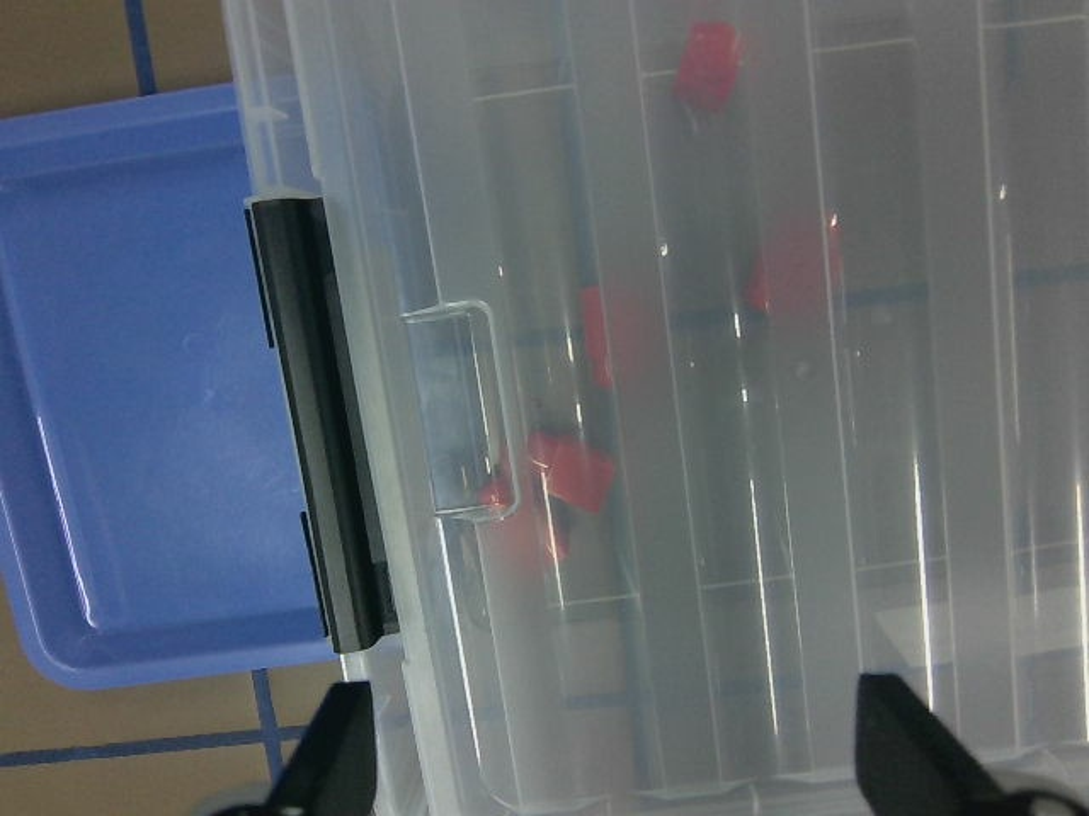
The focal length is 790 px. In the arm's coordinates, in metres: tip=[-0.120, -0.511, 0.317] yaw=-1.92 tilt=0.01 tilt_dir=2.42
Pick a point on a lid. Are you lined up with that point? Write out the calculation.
Lid: at (153, 553)
Going straight down, the gripper lands at: (575, 446)
Offset right in the image ≈ -0.257 m
Offset up in the image ≈ -0.063 m
Image right, in the arm's axes = (cos(yaw), sin(yaw)) = (cos(-1.92), sin(-1.92)) = (-0.342, -0.940)
Image up, in the arm's axes = (-sin(yaw), cos(yaw)) = (0.940, -0.342)
Move = offset right × image right + offset up × image up = -0.257 × (-0.342, -0.940) + (-0.063) × (0.940, -0.342) = (0.029, 0.263) m
New position = tip + move = (-0.120, -0.511) + (0.029, 0.263) = (-0.091, -0.248) m
Length of the move = √(0.029² + 0.263²) = 0.265 m
Lined up (within 0.02 m)? 0.265 ≥ 0.02, so no
